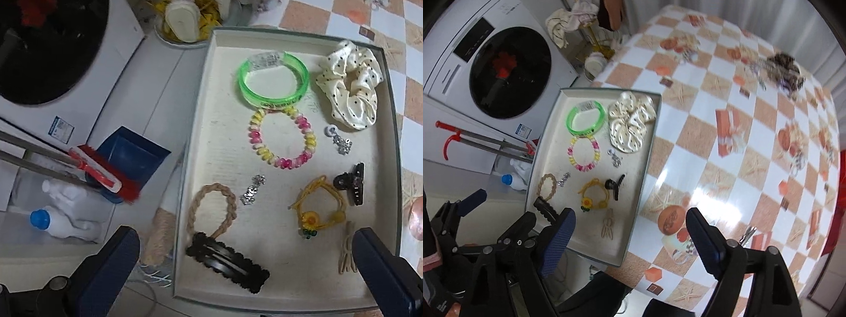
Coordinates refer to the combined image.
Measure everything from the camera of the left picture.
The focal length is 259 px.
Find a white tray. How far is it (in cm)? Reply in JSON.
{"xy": [201, 128], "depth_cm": 27.3}
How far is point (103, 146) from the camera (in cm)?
85.3
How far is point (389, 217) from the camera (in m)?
0.23
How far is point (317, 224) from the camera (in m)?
0.24
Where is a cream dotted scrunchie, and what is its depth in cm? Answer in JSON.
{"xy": [352, 82], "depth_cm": 26.3}
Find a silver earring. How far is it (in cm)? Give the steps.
Location: (252, 190)
Opposite edges: (243, 204), (262, 175)
Size in pixels = sqrt((262 - 243)^2 + (204 - 175)^2) = 35 px
Real size ≈ 3.5 cm
Distance = focal length * real size / size in pixels = 259 * 3.5 / 35 = 25.9 cm
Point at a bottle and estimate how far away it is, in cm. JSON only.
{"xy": [63, 225], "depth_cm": 62.5}
